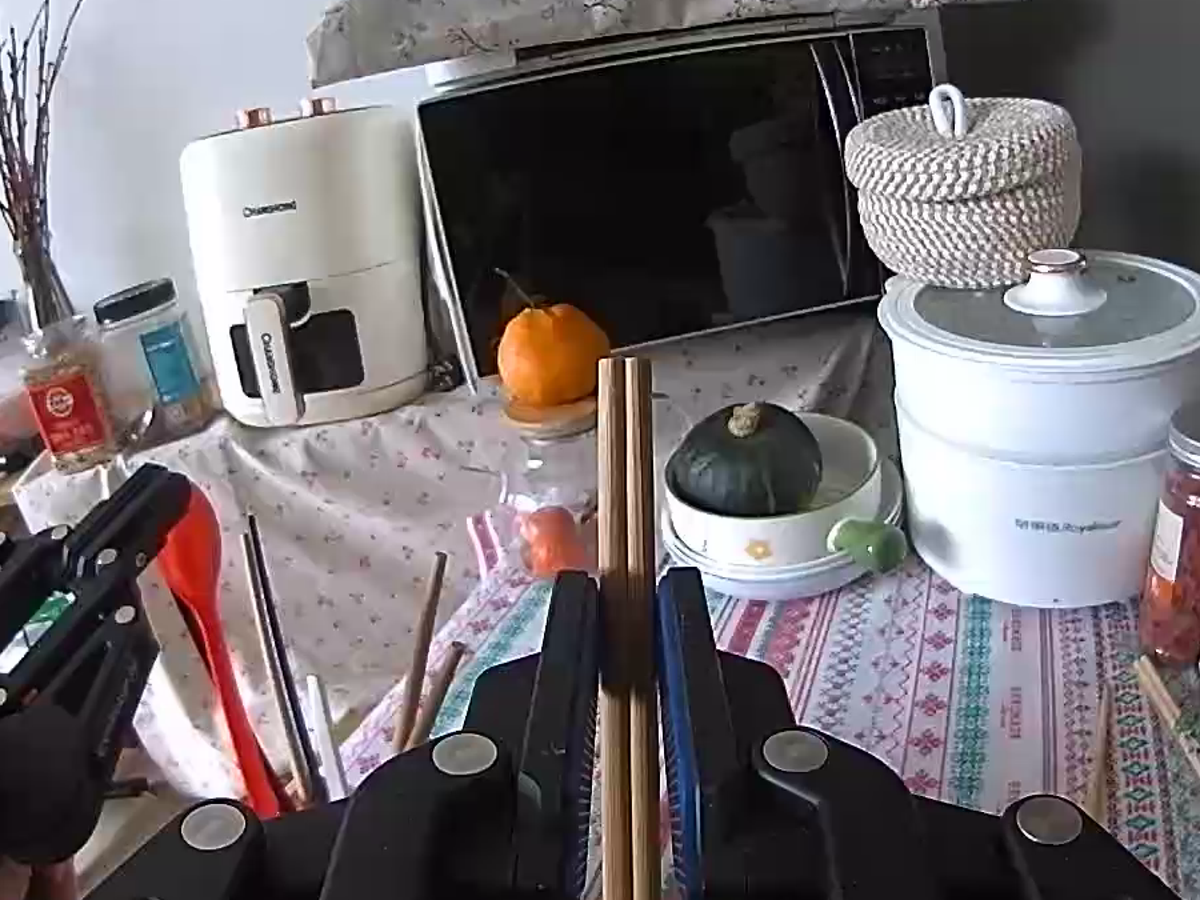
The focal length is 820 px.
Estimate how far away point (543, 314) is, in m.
0.584
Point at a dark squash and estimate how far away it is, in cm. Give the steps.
Position in the image: (748, 460)
Opposite edges: (744, 404), (744, 515)
Span in the image = 515 - 404 = 111 px
Actual span: about 7.4 cm
Distance from the camera = focal length * actual span / span in the image = 820 * 7.4 / 111 = 54.7 cm
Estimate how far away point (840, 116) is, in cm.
65.8
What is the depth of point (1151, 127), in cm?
60.7
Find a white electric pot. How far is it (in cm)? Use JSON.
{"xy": [1038, 394], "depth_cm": 40.1}
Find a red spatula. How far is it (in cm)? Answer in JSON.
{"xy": [194, 544], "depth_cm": 26.2}
